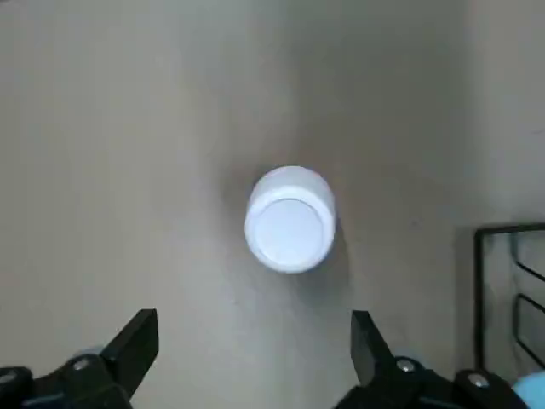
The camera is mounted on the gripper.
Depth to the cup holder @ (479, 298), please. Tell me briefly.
28.7 cm.
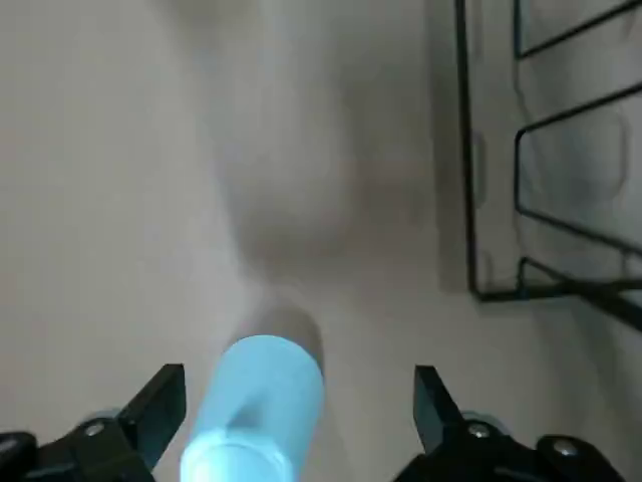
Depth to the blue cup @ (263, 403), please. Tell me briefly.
20.1 cm.
